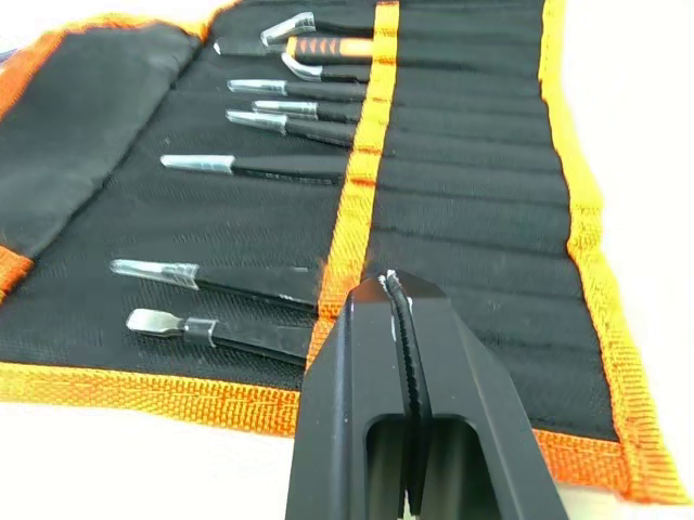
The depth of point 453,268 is 12 cm.
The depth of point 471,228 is 12 cm.
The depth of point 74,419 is 9 cm.
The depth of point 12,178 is 15 cm.
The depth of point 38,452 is 9 cm.
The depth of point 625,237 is 12 cm.
